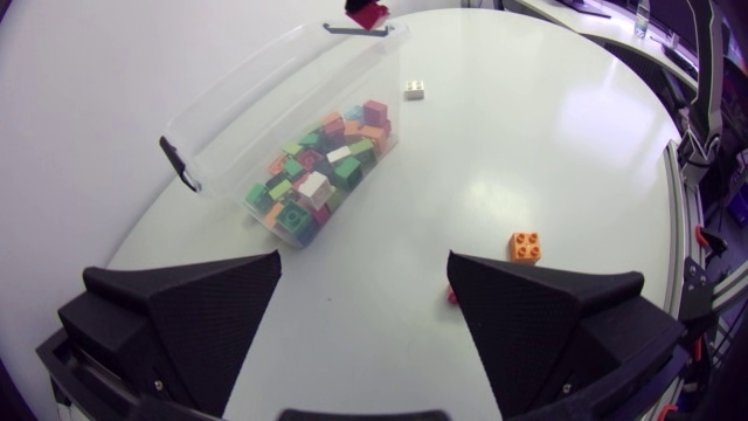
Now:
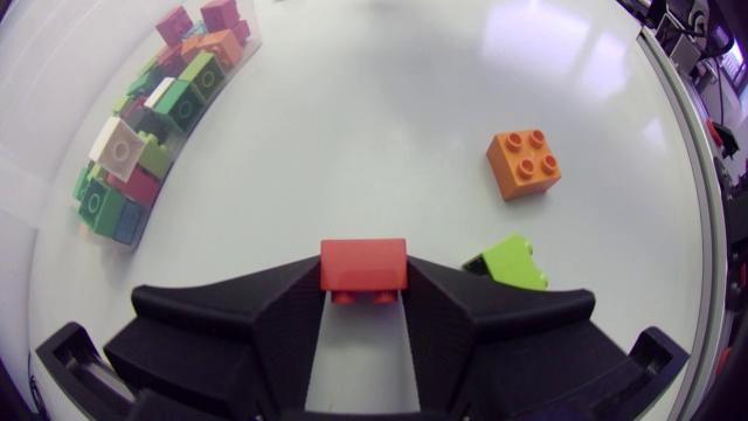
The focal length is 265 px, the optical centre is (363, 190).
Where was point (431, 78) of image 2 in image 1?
[493, 193]
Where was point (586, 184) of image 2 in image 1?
[561, 264]
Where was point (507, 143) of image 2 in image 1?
[517, 238]
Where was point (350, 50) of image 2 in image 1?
[452, 163]
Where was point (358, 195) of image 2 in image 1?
[445, 248]
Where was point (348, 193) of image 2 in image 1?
[441, 246]
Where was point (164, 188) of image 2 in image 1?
[330, 219]
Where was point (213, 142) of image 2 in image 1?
[368, 200]
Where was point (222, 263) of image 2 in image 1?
[370, 266]
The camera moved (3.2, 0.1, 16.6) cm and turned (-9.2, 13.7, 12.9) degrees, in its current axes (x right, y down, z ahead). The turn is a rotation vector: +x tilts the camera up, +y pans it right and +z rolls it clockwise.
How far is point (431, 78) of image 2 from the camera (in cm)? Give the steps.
Same point in image 1: (493, 193)
Lens distortion: too large to triangulate
Depth by eye ≈ 17.1 cm
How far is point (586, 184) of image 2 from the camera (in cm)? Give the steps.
Same point in image 1: (561, 264)
Lens distortion: too large to triangulate
Depth by eye ≈ 12.6 cm
